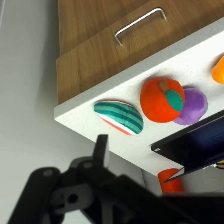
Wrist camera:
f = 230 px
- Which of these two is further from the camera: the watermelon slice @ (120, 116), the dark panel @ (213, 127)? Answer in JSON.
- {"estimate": "dark panel"}
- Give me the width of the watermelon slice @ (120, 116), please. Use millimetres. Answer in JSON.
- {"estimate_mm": 52}
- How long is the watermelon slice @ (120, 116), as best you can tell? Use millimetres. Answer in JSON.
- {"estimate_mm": 107}
